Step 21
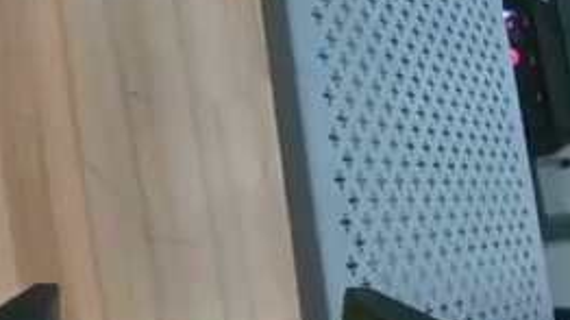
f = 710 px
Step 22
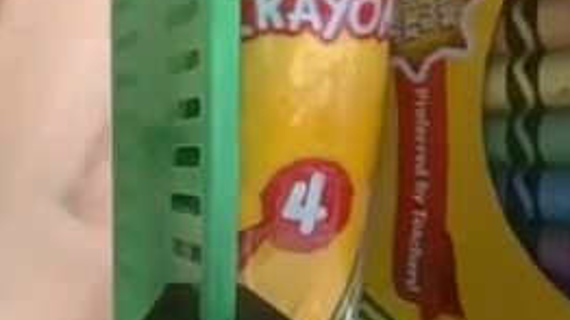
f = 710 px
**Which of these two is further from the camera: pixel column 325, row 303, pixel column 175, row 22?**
pixel column 325, row 303

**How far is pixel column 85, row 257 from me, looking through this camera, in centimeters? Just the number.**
30.5

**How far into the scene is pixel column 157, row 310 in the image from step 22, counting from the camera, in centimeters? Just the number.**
9.0

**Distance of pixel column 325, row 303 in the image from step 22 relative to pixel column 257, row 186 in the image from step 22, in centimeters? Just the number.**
2.6

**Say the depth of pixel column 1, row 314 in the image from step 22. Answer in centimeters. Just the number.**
26.5

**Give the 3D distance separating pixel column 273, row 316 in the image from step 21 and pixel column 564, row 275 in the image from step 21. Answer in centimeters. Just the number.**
237.8

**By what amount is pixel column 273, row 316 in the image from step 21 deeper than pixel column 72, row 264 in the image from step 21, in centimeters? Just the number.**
13.1

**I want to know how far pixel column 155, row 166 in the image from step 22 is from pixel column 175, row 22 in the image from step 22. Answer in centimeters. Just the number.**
2.3

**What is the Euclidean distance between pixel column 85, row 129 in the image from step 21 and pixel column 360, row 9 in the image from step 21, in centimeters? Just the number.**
16.1

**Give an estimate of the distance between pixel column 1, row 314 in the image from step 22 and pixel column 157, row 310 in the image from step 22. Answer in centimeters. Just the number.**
20.4

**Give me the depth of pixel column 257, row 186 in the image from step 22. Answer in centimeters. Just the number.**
12.1

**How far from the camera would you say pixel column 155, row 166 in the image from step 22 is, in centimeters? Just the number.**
11.2

